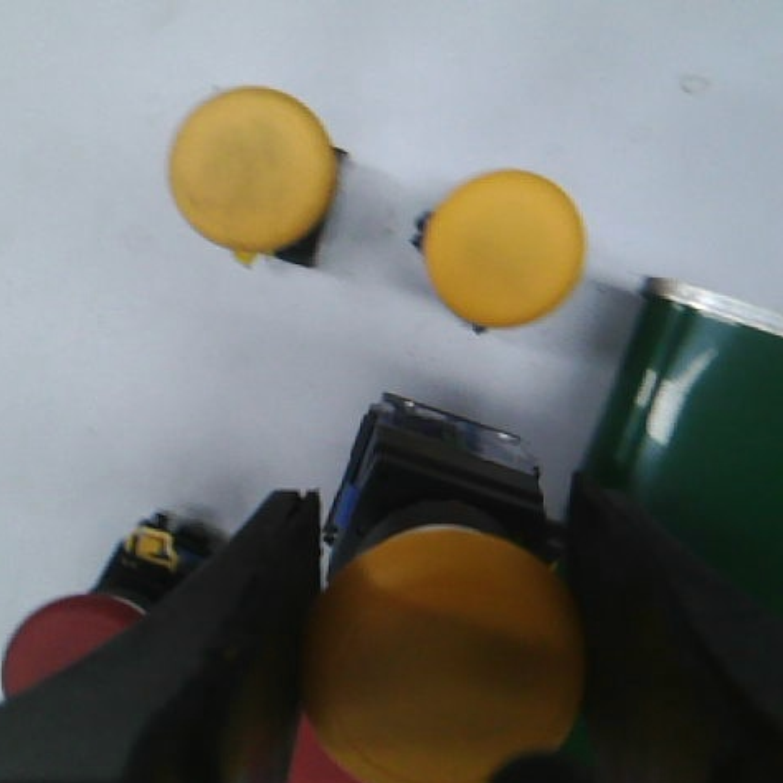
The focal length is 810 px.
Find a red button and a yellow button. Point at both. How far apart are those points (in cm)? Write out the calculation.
Red button: pixel (66, 641), depth ≈ 19.4 cm
Yellow button: pixel (445, 653), depth ≈ 10.5 cm
Gap in the image plane ≈ 9.4 cm
Depth gap = 19.4 - 10.5 = 8.9 cm
Distance = sqrt(gap in the image plane^2 + depth gap^2) = sqrt(9.4^2 + 8.9^2) = 12.9 cm
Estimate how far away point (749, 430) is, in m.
0.200
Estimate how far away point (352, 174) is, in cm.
26.1
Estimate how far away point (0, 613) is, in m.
0.266
